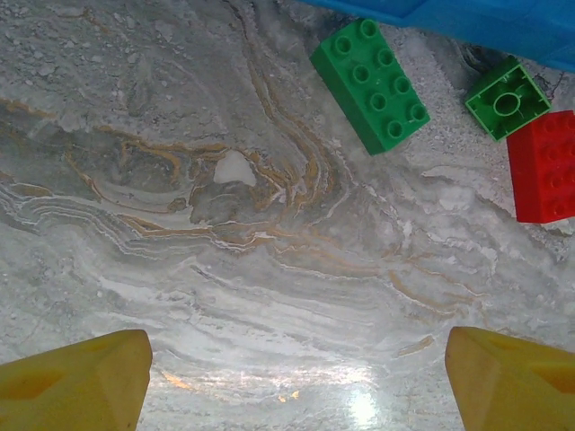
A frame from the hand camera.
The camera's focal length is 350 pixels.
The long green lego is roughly 3.6 centimetres across.
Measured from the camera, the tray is 16.3 centimetres away.
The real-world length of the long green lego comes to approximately 6.4 centimetres.
